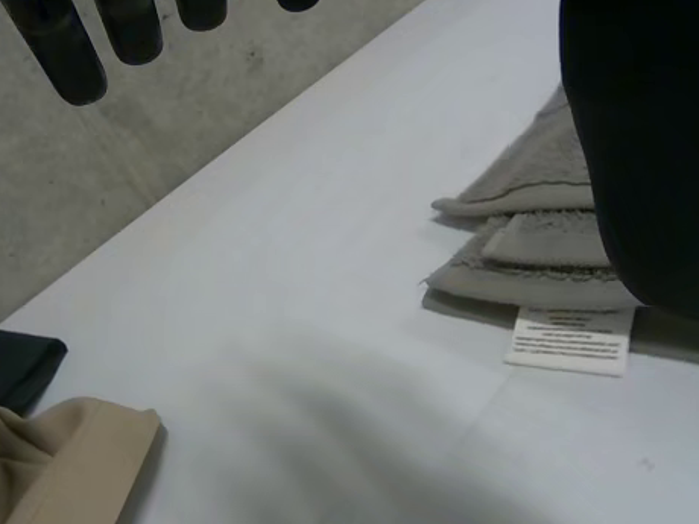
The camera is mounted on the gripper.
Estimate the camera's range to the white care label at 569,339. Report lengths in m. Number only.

0.24

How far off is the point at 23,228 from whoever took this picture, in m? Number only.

0.61

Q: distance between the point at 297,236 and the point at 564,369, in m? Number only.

0.23

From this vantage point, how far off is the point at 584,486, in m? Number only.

0.19

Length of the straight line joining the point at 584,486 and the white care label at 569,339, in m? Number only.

0.06

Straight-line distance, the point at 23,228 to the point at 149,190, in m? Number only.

0.14

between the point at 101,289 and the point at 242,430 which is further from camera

point at 101,289

